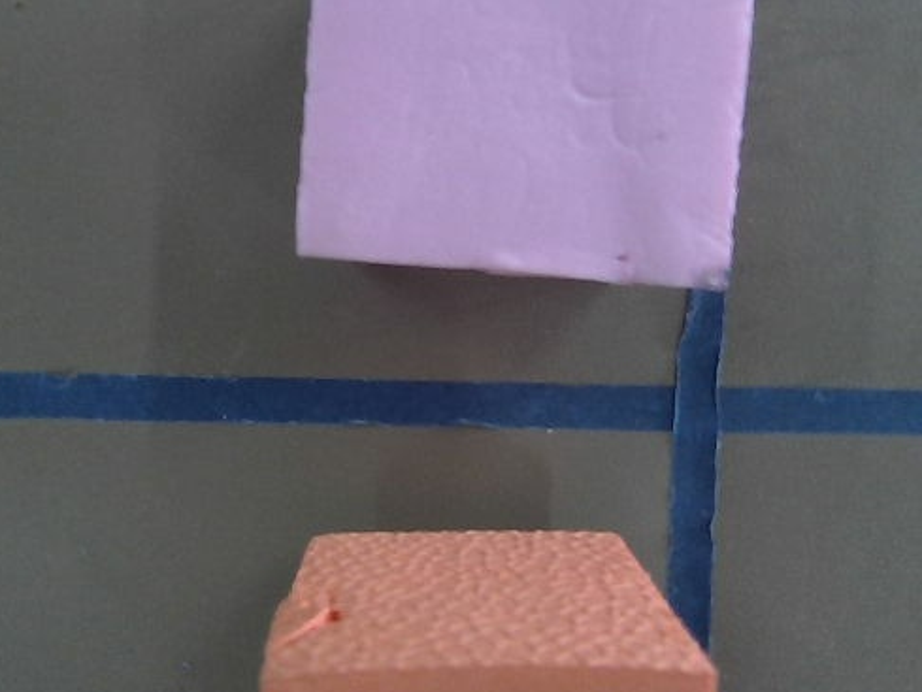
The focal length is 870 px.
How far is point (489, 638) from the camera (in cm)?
12.0
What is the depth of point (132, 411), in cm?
18.3
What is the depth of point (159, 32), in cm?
17.9
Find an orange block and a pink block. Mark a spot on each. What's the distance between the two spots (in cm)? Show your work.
Orange block: at (415, 625), depth ~ 12.4 cm
Pink block: at (532, 27), depth ~ 12.3 cm
Difference in the image plane ~ 8.6 cm
Depth difference = 12.4 - 12.3 = 0.1 cm
Straight-line distance = sqrt(difference in the image plane**2 + depth difference**2) = sqrt(8.6**2 + 0.1**2) = 8.6 cm
